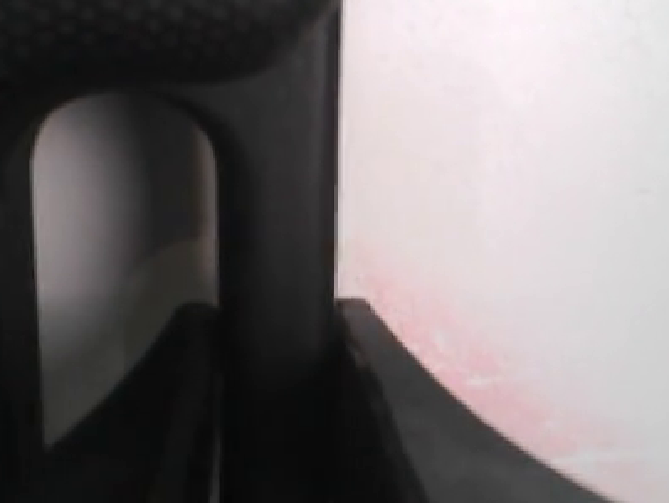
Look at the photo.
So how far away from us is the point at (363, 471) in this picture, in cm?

Roughly 9.7cm.

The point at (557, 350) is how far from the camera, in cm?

Roughly 15.2cm.

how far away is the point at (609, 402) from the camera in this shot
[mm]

Roughly 158mm.

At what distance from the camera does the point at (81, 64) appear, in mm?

Roughly 71mm.

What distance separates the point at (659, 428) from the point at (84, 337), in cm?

Roughly 10.5cm.

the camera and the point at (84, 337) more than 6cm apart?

Yes.

